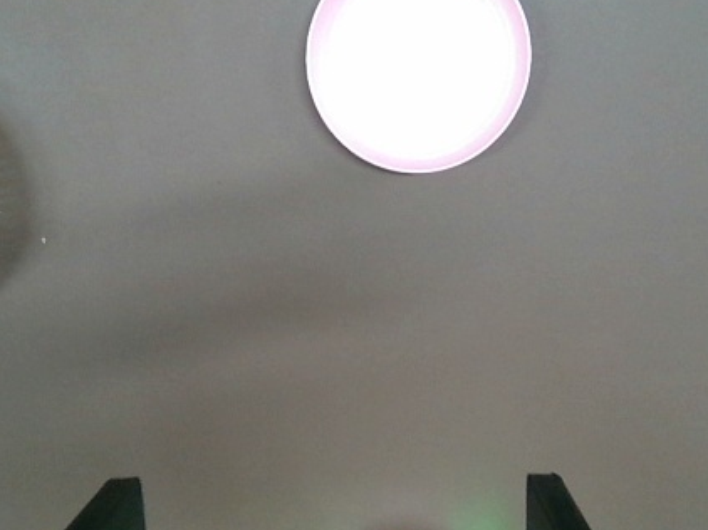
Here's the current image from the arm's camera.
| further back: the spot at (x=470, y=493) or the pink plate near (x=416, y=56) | the spot at (x=470, y=493) |
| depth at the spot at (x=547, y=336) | 0.660 meters |
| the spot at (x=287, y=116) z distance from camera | 0.598 meters |
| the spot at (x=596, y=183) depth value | 0.611 meters |
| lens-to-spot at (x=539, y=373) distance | 0.673 meters |
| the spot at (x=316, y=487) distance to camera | 0.721 meters |
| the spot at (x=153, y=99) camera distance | 0.597 meters |
